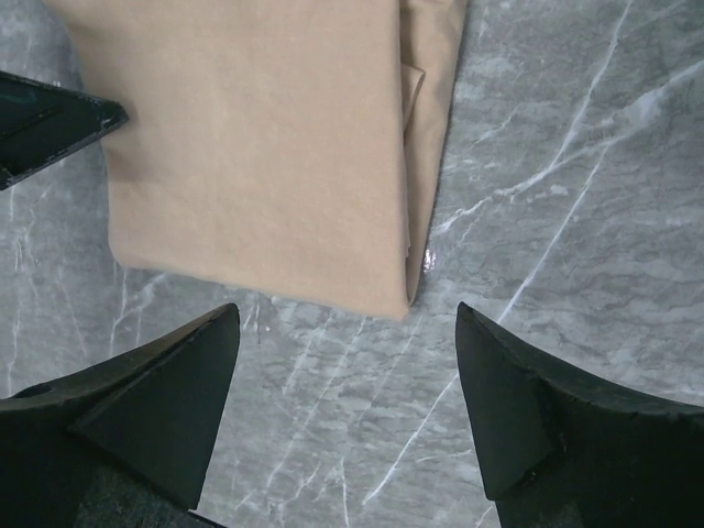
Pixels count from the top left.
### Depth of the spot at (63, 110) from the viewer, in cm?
25.9 cm

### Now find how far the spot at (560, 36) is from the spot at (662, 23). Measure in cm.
4.3 cm

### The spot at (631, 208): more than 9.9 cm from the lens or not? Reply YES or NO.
YES

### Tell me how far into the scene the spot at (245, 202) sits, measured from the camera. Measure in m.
0.287 m

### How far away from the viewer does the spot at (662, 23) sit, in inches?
7.9 in

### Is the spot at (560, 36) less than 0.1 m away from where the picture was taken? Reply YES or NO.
NO

